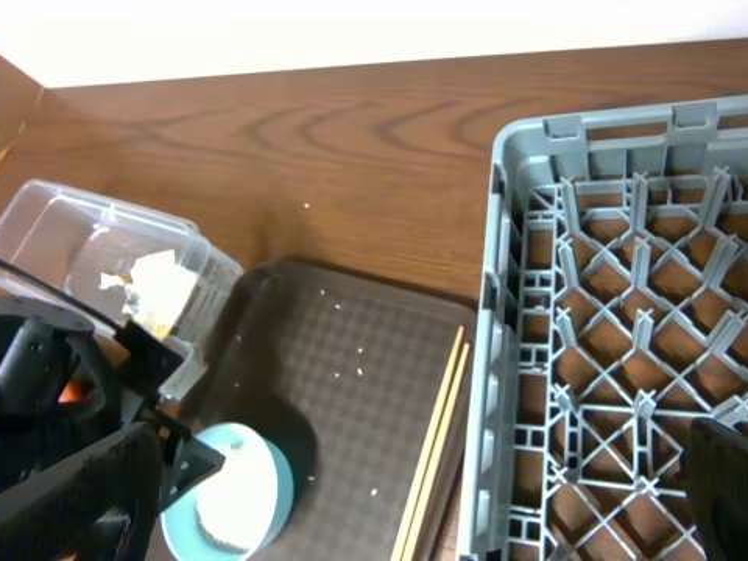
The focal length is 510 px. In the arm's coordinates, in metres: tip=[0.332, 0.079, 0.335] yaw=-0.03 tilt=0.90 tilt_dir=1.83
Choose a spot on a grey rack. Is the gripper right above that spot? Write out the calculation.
Grey rack: pixel (705, 265)
Going straight down, the gripper lands at: (574, 496)
Gap right in the picture ≈ 0.122 m
Gap up in the picture ≈ 0.173 m
Picture right, in the arm's axes = (cos(yaw), sin(yaw)) = (cos(-0.03), sin(-0.03)) = (1.000, -0.030)
Picture up, in the arm's axes = (-sin(yaw), cos(yaw)) = (0.030, 1.000)
Move = gap right · picture right + gap up · picture up = 0.122 · (1.000, -0.030) + 0.173 · (0.030, 1.000) = (0.127, 0.169) m
New position = tip + move = (0.332, 0.079) + (0.127, 0.169) = (0.459, 0.248) m
Length of the move = √(0.127² + 0.169²) = 0.211 m
Lined up (within 0.02 m)? 0.211 ≥ 0.02, so no
